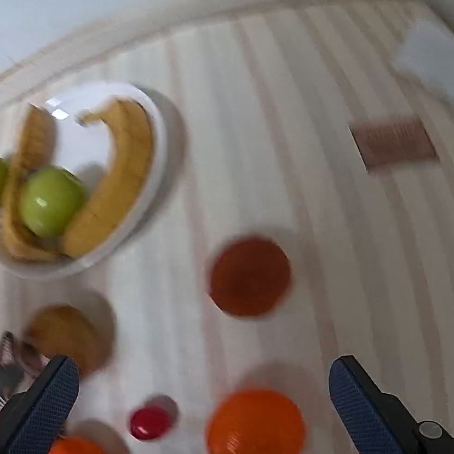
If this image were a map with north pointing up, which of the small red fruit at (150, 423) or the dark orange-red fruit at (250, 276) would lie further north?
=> the dark orange-red fruit
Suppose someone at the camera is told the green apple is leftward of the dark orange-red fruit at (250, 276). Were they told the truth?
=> yes
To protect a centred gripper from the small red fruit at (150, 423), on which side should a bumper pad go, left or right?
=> left
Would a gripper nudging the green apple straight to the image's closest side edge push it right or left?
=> left
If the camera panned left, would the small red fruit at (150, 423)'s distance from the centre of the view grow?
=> no
